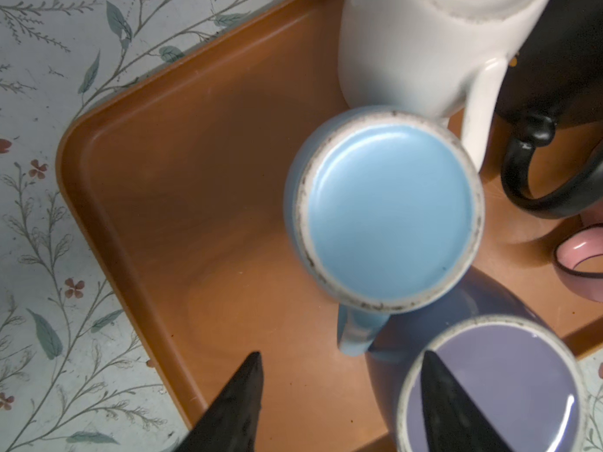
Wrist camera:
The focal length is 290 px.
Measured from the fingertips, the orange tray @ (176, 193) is 6.0 in away.
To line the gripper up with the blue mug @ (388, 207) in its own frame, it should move 0.6 in right and 1.8 in up.
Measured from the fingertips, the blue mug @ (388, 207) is 2.0 in away.
